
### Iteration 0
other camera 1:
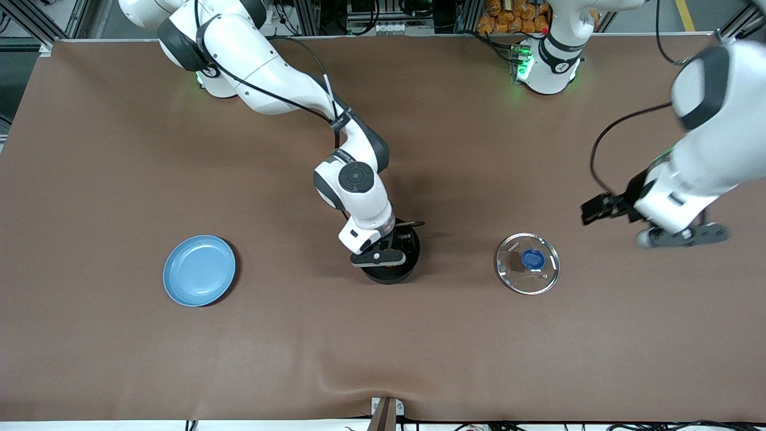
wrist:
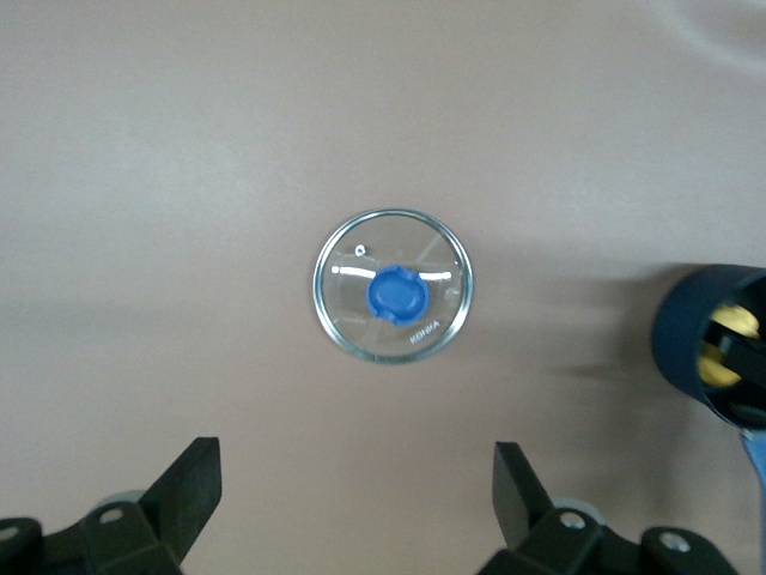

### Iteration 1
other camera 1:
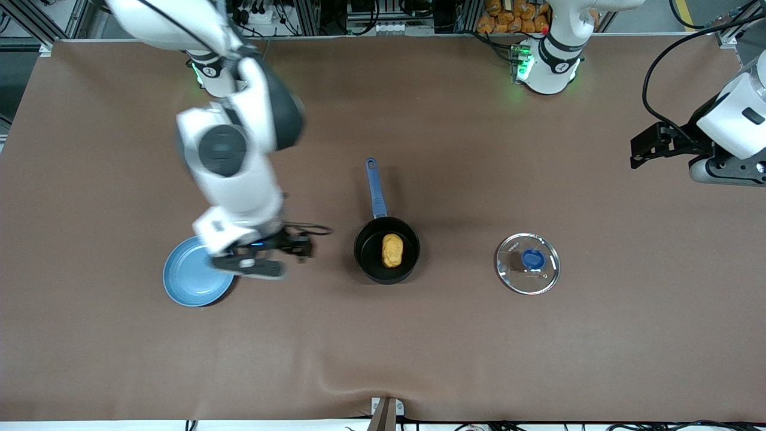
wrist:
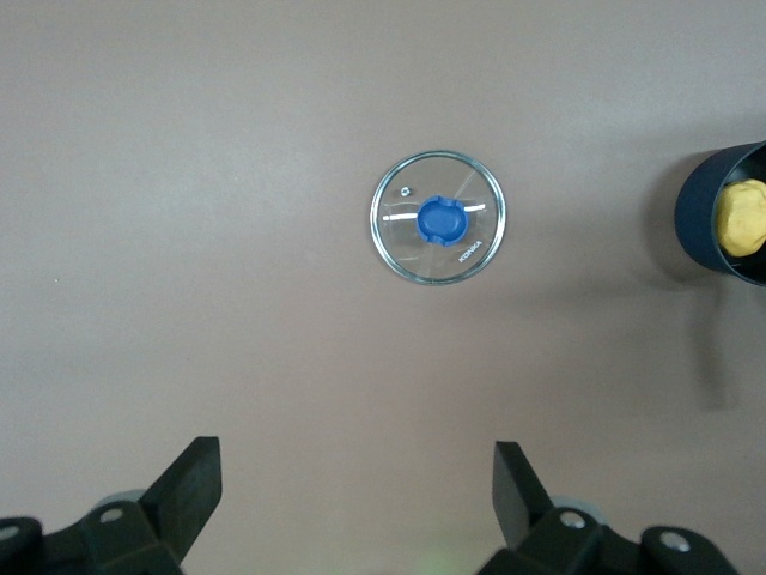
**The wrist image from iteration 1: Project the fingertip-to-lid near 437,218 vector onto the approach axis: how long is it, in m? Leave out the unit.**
0.404

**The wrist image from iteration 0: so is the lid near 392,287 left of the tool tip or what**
no

